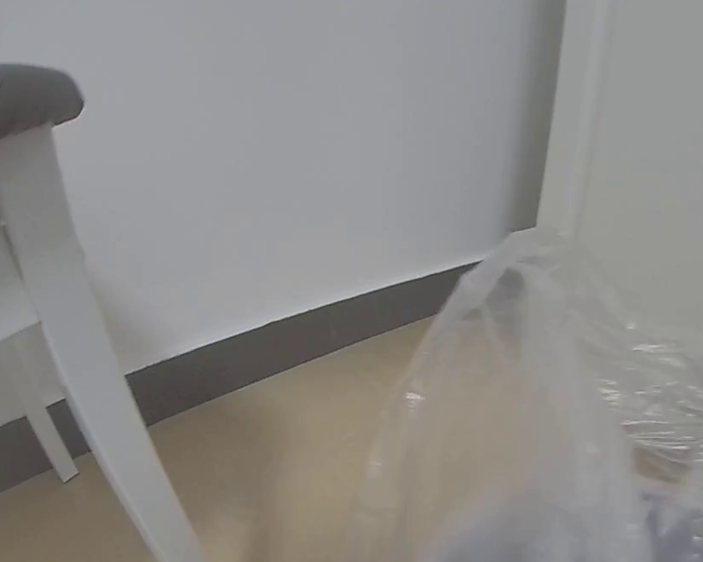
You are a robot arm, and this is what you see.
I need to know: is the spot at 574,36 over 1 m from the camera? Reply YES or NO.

NO

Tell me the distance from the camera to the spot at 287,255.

0.69 m

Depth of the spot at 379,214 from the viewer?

0.75 m

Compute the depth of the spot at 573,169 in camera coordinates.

0.58 m

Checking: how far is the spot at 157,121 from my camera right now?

0.52 m

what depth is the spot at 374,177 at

0.73 m

